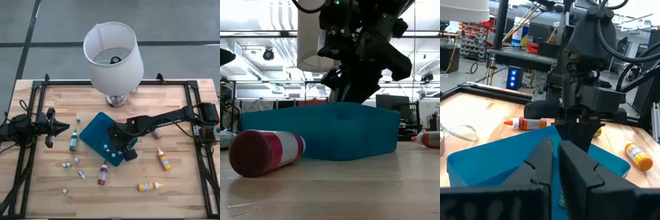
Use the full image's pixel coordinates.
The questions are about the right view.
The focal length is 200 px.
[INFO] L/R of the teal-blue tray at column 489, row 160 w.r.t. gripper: Left.
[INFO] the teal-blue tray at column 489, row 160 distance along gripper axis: 20 cm.
